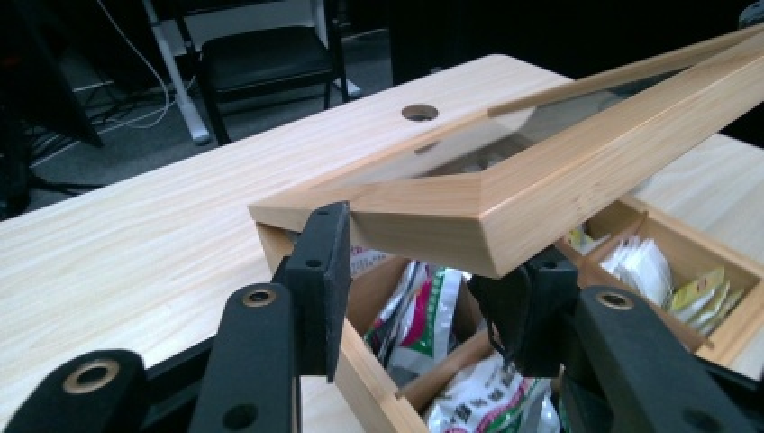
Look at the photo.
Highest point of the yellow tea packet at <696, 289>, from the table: 7 centimeters
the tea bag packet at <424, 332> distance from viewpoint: 21 centimeters
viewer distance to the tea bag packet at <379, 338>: 20 centimeters
